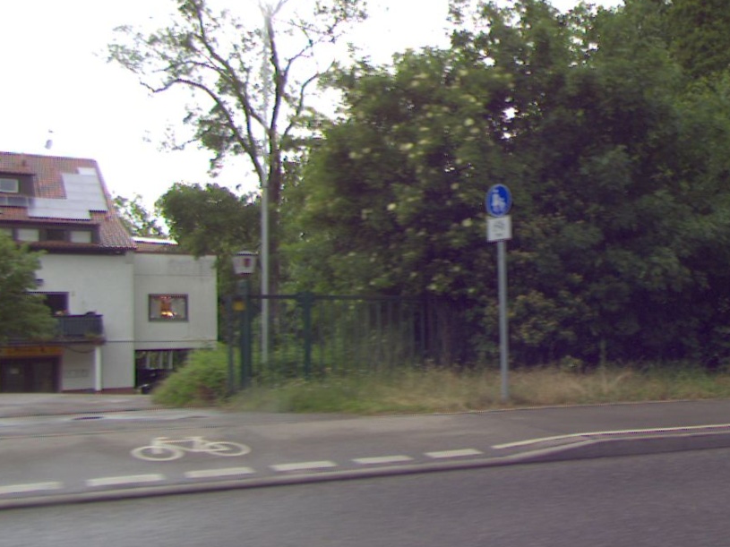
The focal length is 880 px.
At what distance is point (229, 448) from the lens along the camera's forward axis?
813cm

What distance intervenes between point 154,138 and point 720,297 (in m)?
35.8

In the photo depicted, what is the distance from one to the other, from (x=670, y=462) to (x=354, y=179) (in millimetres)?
9041

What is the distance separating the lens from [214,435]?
8.83m

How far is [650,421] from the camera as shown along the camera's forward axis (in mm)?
9111

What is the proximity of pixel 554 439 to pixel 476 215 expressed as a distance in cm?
652

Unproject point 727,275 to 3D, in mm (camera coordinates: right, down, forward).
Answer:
(7039, 11, 16297)

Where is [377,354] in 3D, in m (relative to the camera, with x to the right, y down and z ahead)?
(0.25, 1.36, 15.48)

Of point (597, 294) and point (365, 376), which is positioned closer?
point (365, 376)

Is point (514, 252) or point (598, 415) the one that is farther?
point (514, 252)

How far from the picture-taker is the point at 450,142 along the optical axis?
47.6 ft

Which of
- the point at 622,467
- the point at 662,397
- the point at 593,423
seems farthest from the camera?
the point at 662,397

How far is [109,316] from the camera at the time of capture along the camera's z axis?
45900 millimetres

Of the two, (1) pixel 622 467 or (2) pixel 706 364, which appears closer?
(1) pixel 622 467

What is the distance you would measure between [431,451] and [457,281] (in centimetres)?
726

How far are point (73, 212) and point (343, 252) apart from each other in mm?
36402

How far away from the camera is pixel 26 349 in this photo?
146ft

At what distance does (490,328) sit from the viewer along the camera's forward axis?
14.8m

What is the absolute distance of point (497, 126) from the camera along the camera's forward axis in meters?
15.7

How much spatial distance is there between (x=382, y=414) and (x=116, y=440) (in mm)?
2867

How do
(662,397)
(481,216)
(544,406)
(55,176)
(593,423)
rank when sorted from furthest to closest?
(55,176)
(481,216)
(662,397)
(544,406)
(593,423)

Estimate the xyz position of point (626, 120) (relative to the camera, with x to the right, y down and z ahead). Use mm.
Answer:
(4474, -2535, 14706)

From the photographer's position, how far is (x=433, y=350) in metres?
15.5
